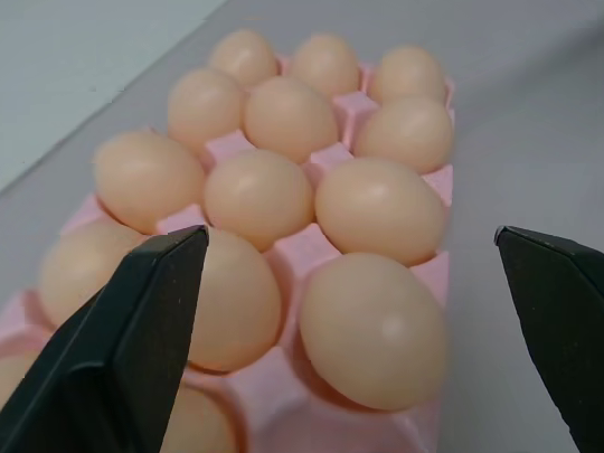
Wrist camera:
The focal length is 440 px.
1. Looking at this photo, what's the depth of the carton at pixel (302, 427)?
118mm
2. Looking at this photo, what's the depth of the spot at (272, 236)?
149mm
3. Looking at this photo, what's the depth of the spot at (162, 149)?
169mm
